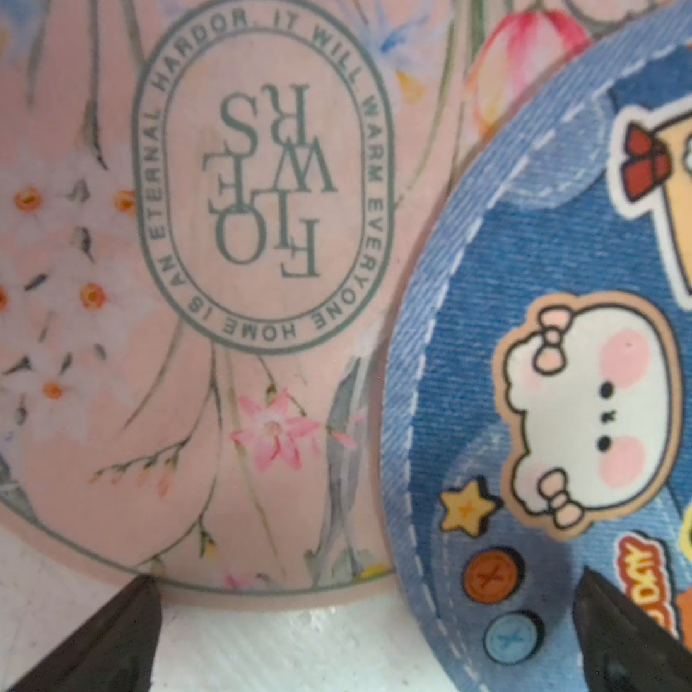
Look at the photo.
How much must you move, and which ways, to put your fingers on the pink floral coaster at pixel (81, 283)? left: 2.3 inches / up: 2.4 inches / forward: 0.9 inches
